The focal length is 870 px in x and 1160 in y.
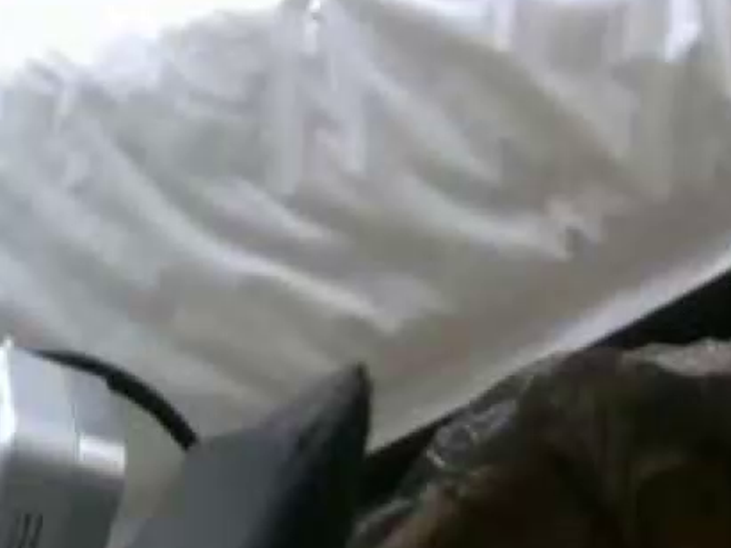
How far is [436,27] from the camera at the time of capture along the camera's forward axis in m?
0.646

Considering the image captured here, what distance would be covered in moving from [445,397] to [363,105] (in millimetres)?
178

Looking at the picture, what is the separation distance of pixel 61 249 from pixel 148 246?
0.053 m

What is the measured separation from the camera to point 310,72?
0.640 metres

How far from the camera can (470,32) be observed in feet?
2.124

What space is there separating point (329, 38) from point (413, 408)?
214 millimetres

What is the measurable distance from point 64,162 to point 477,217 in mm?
277

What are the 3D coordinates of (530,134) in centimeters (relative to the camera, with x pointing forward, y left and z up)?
(65.7, -12.5, 7.9)

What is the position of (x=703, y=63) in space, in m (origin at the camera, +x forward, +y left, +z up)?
(0.660, -0.263, 0.126)

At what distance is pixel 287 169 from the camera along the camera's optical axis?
642 mm

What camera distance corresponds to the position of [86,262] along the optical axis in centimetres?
63.1

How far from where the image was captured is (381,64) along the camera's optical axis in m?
0.643

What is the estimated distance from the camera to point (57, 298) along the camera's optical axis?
2.068 ft

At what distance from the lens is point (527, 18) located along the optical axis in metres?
0.652

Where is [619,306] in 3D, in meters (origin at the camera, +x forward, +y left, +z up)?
(0.692, -0.208, -0.019)

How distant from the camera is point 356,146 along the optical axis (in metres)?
0.645

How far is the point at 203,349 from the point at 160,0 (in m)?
0.181

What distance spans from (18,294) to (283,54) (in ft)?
0.687
